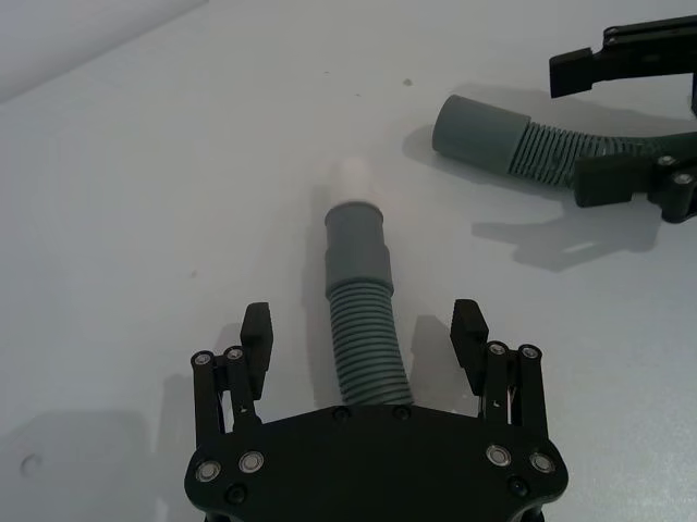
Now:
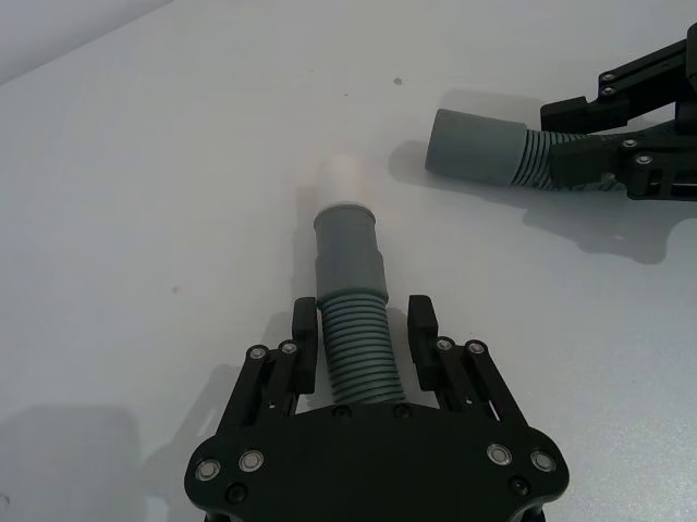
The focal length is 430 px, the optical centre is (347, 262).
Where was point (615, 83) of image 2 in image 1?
moved
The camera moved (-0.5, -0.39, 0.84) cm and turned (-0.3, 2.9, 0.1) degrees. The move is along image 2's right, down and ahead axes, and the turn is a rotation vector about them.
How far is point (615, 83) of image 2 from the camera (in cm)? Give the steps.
Same point in image 1: it moved, so can't triangulate
Depth ≈ 16.5 cm
